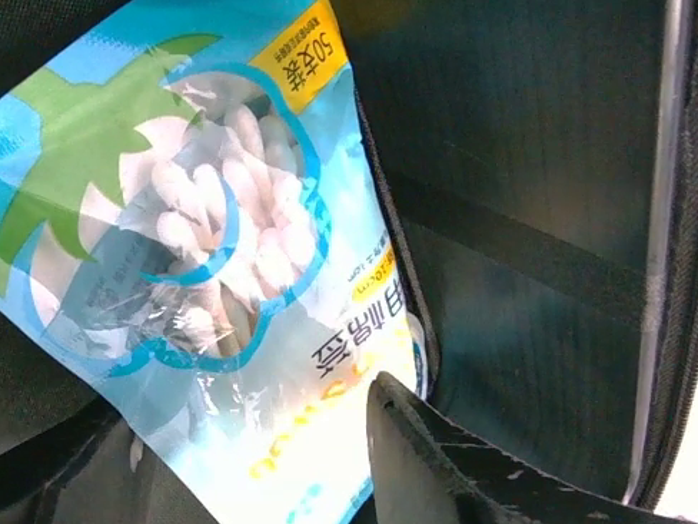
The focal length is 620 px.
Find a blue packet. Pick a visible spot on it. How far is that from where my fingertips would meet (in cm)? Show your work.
Where the fingertips would meet: at (259, 387), depth ≈ 14.9 cm
Blue packet: at (145, 202), depth ≈ 10.2 cm
Ahead = object depth − fingertip depth = 10.2 − 14.9 = -4.7 cm
Right of the fingertips ≈ -1.9 cm
Down from the fingertips ≈ -3.6 cm
Total distance = √(ahead² + right² + down²) = √((-4.7)² + (-1.9)² + (-3.6)²) = 6.2 cm
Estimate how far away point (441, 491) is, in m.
0.09
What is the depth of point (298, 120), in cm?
11.4
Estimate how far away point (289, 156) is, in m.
0.12
